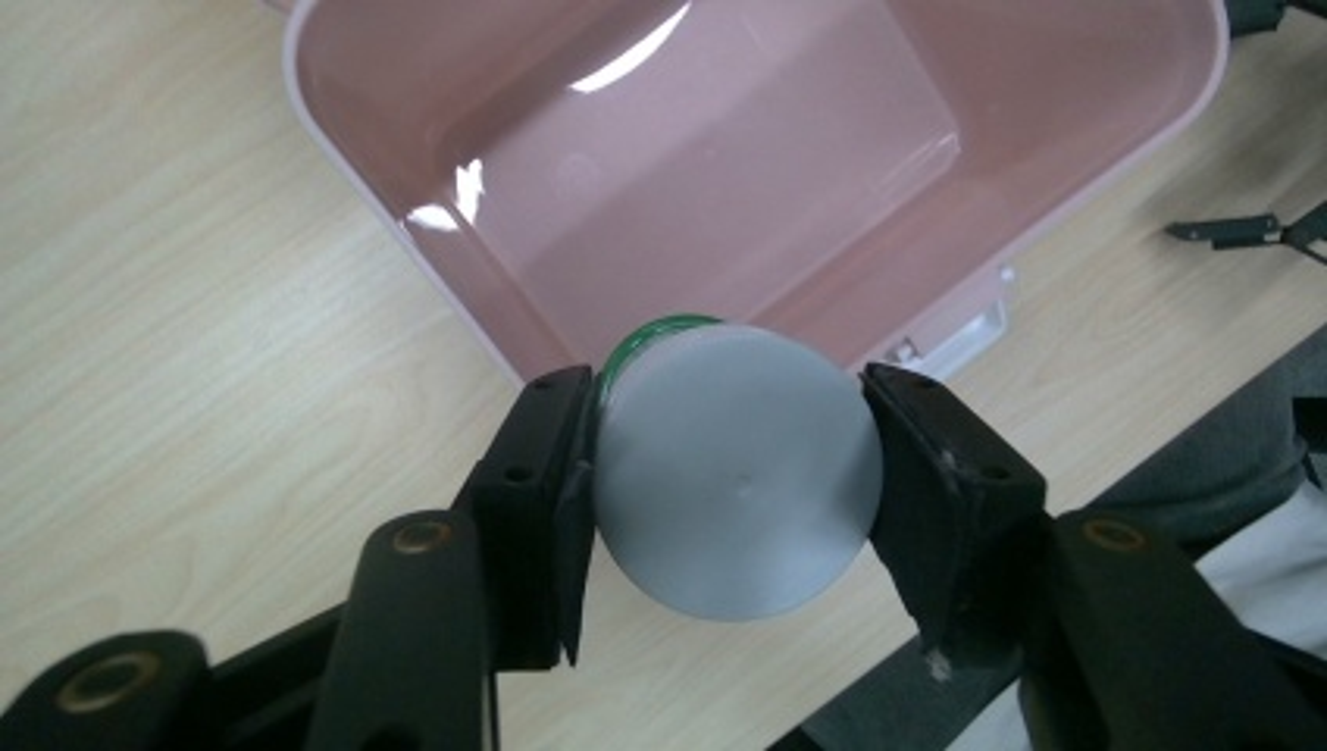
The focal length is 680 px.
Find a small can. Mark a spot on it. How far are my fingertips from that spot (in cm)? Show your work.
Where the fingertips would meet: at (725, 414), depth ≈ 11.2 cm
Small can: at (737, 470), depth ≈ 9.1 cm
Forward = object depth - fingertip depth = 9.1 - 11.2 = -2.1 cm
Right of the fingertips ≈ 0.0 cm
Down from the fingertips ≈ 0.6 cm
Total distance = sqrt(forward^2 + right^2 + down^2) = sqrt((-2.1)^2 + 0.0^2 + 0.6^2) = 2.2 cm
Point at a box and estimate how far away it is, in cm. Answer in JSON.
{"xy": [752, 154], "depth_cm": 29.9}
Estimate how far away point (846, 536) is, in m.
0.094
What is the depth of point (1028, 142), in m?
0.265
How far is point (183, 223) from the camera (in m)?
0.273
